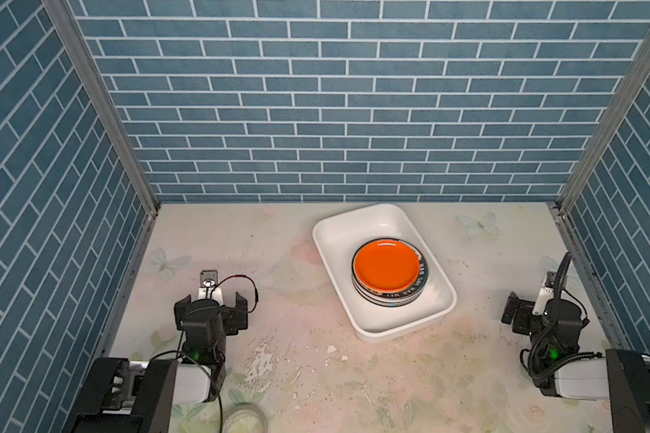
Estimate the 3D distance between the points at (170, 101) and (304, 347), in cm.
66.1
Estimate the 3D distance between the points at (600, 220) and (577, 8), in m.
0.521
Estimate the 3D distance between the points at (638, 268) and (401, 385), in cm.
60.1
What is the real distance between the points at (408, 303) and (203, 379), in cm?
50.5
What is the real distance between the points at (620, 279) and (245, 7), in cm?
104.1
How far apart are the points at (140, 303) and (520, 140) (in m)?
1.040
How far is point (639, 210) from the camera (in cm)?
97.6
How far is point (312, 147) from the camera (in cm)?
113.6
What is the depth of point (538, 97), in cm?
102.6
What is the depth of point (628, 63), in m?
0.967
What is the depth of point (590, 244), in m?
1.171
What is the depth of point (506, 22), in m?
0.897
